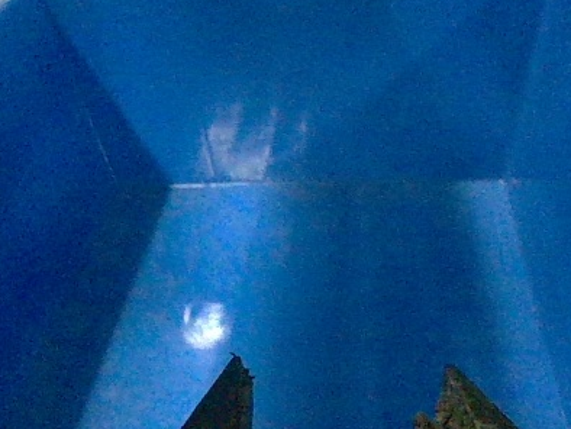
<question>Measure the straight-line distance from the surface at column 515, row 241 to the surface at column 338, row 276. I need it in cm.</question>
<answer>Close to 12.2 centimetres.</answer>
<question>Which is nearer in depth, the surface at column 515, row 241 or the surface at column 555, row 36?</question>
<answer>The surface at column 555, row 36 is closest.</answer>
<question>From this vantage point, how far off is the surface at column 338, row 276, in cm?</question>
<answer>Depth: 39.2 centimetres.</answer>
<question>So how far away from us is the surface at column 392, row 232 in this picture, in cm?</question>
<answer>41.8 centimetres or so.</answer>
